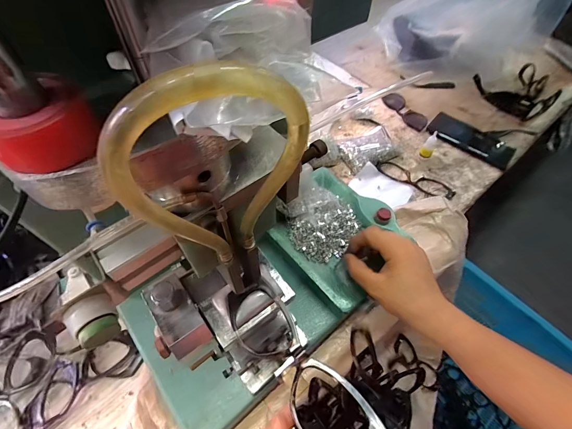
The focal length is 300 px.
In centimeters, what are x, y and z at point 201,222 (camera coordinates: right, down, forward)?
(-4.6, 0.4, 16.3)

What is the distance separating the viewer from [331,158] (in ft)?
2.13

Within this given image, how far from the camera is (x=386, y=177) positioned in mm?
651

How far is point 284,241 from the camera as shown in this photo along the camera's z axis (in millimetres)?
428

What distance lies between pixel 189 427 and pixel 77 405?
16.8 centimetres

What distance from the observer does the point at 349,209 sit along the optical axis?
471mm

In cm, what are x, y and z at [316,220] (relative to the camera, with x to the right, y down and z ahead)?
(4.6, 0.9, 44.5)

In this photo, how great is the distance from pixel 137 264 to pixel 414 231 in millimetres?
524

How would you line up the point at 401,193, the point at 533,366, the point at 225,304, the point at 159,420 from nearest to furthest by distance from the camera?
the point at 225,304 < the point at 533,366 < the point at 159,420 < the point at 401,193

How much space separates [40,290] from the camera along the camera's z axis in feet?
0.55

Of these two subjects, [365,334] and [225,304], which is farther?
[365,334]

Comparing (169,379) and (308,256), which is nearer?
(169,379)

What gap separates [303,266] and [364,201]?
162 millimetres

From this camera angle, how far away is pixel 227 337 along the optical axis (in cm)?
24.3

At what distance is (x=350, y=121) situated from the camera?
799 millimetres

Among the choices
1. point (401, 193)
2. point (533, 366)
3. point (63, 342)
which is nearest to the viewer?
point (533, 366)

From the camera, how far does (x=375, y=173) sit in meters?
0.65

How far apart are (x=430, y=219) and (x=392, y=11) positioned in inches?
35.30

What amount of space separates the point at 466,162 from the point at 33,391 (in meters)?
1.09

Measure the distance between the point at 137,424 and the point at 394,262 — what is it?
0.35 m

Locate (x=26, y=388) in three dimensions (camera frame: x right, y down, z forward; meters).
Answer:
(-0.334, 0.224, 0.386)

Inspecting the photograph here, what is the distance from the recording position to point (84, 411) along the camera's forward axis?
0.38 meters

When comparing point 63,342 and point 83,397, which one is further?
point 63,342
